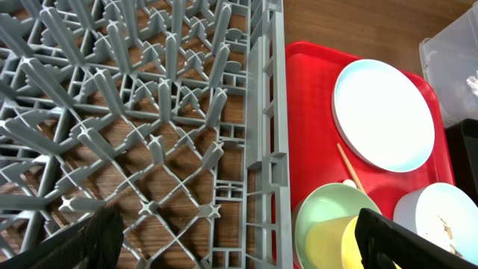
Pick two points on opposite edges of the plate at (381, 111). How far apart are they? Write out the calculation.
Actual size: about 18.2 cm
Edge pixels: (339, 74), (426, 160)
Size in the image = sqrt((426 - 339)^2 + (160 - 74)^2) = 122 px
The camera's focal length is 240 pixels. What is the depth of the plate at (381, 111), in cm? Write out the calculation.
Distance = focal length * actual size / size in the image = 240 * 18.2 / 122 = 35.8 cm
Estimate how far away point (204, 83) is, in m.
0.305
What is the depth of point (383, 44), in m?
0.451
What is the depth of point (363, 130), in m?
0.366
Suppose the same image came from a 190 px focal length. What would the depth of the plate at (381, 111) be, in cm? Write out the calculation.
Distance = focal length * actual size / size in the image = 190 * 18.2 / 122 = 28.3 cm
